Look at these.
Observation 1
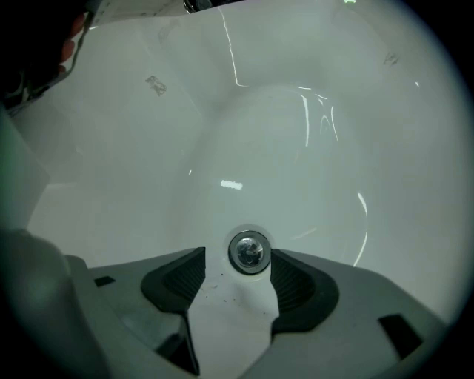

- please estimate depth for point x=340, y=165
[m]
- The depth is 0.218 metres.
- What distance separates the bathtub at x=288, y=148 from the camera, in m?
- 0.269 metres from the camera.
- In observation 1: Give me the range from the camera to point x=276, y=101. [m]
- The depth is 0.347 metres.
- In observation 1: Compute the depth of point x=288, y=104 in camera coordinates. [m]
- It's 0.328 metres away.
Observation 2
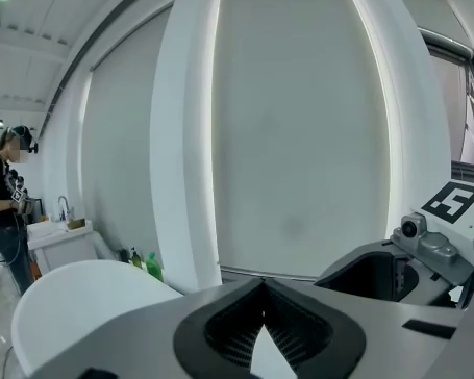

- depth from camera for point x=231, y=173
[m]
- It's 0.704 metres away.
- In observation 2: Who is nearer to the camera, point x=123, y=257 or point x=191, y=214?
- The nearer one is point x=191, y=214.
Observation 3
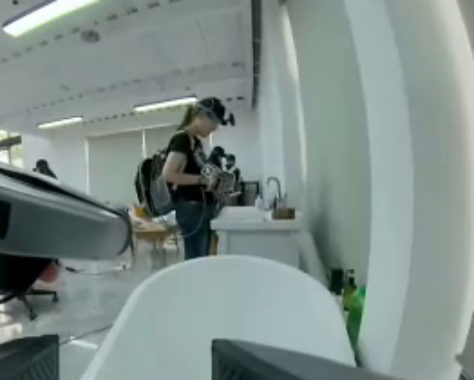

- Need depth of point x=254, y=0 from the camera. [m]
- 2.580 metres, roughly.
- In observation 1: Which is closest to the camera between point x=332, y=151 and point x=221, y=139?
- Point x=332, y=151 is closer.
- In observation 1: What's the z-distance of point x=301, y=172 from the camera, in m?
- Estimated at 0.245 metres.
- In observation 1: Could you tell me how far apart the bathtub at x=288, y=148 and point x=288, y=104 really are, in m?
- Looks like 0.222 metres.
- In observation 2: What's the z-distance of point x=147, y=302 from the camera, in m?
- Roughly 0.652 metres.
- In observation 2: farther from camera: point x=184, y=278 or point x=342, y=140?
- That's point x=184, y=278.
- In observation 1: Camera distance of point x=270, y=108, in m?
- It's roughly 0.336 metres from the lens.
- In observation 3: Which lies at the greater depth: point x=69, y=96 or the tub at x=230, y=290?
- Point x=69, y=96, it's more distant.
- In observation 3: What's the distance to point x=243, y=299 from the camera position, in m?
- Roughly 1.067 metres from the viewpoint.
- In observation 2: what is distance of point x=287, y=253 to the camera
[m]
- Estimated at 0.618 metres.
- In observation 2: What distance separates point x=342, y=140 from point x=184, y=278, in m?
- Around 0.897 metres, point to point.
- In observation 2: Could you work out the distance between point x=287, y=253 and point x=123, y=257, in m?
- 1.247 metres or so.
